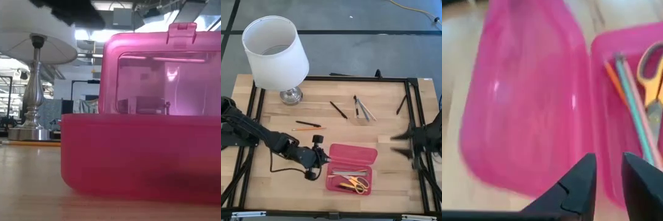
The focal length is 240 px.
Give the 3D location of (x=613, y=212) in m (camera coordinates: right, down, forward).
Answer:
(0.062, 0.104, 0.234)

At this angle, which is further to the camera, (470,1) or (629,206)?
(470,1)

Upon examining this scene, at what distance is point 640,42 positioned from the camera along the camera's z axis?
30.8cm

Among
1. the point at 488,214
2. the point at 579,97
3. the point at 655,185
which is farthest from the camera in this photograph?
the point at 579,97

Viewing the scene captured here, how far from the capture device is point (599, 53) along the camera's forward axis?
313 millimetres

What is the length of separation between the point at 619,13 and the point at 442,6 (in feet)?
1.22

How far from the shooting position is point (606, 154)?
26.6 centimetres

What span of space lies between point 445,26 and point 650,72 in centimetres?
40.1

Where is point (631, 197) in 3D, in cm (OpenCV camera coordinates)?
(2.9, 3.2, 8.4)

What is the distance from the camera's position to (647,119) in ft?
0.85

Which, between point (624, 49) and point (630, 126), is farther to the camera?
point (624, 49)

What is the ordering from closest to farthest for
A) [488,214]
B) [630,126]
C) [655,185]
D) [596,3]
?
[488,214], [655,185], [630,126], [596,3]

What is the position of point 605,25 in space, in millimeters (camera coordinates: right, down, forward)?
(84, -134, 376)

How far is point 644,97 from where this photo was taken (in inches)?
11.28

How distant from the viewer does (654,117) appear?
0.26 m

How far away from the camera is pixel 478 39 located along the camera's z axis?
44.4cm

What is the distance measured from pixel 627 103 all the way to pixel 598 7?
0.671 feet

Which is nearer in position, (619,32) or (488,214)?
(488,214)

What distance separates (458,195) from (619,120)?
8.39 inches

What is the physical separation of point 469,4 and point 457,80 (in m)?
0.20

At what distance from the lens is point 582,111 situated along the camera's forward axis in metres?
0.30

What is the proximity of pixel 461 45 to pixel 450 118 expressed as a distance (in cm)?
15.4

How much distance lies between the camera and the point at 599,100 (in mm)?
303
